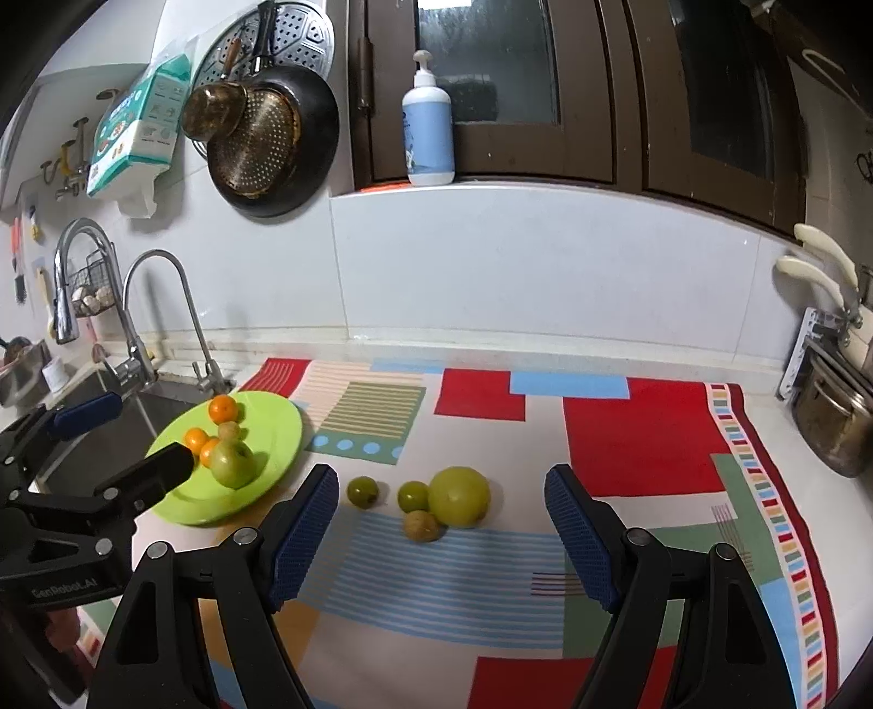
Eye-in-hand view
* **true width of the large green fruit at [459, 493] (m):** 0.047
